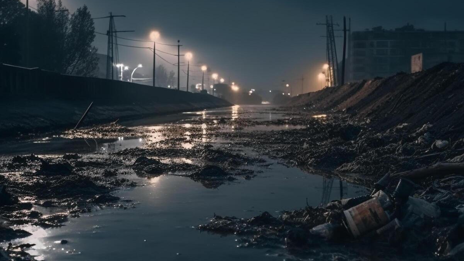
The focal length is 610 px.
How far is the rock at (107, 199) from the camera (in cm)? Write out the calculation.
Endpoints: (90, 200), (119, 197)
Real size ≈ 32.0 cm
Apparent size = √((119 − 90)² + (200 − 197)²) = 29 px
Distance = focal length × real size / apparent size = 610 × 32.0 / 29 = 673.1 cm
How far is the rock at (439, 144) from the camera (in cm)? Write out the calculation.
Endpoints: (431, 144), (449, 145)
Real size ≈ 29.6 cm
Apparent size = √((449 − 431)² + (145 − 144)²) = 18 px
Distance = focal length × real size / apparent size = 610 × 29.6 / 18 = 1003.1 cm
